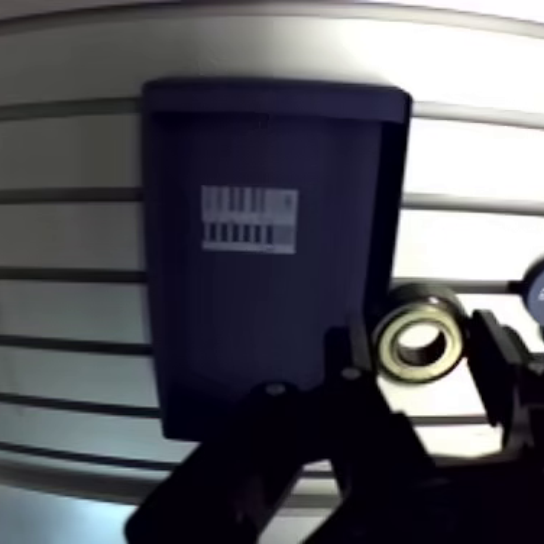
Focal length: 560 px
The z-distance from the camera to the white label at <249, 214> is 29.1 cm.
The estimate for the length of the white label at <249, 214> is 5.0 cm.
